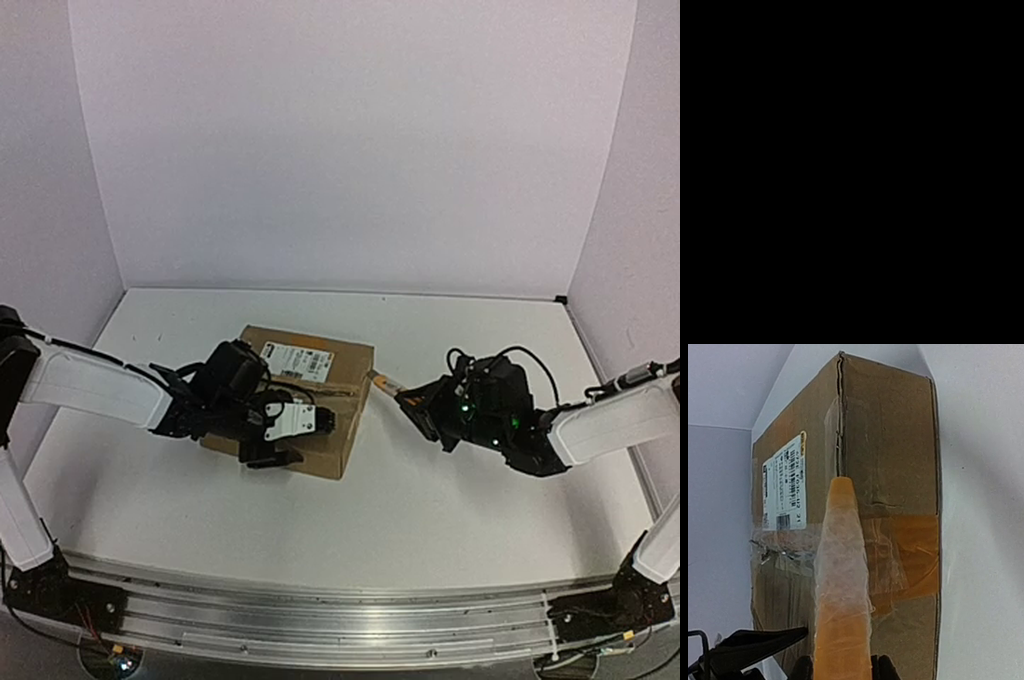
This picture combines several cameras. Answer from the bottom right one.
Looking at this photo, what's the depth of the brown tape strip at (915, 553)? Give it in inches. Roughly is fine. 8 inches.
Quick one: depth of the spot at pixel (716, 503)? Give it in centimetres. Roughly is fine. 73 centimetres.
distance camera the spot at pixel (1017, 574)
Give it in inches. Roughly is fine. 6 inches.
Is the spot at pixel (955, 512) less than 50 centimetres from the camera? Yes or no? Yes.
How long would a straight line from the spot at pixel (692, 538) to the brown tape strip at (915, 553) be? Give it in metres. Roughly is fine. 0.64 metres.
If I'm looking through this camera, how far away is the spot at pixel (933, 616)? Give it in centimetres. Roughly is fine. 20 centimetres.
